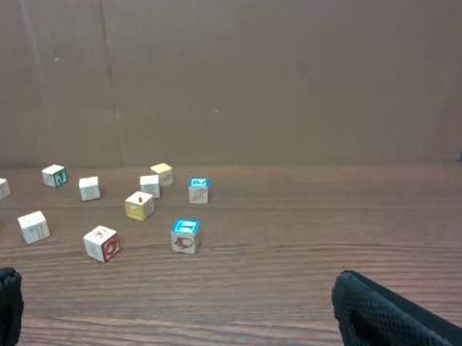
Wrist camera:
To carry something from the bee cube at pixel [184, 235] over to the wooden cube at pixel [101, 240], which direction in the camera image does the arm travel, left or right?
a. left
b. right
a
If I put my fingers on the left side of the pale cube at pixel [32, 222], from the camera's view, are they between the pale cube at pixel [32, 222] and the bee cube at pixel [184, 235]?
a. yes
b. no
b
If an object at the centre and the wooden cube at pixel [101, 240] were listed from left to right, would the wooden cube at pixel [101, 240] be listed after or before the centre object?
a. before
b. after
a
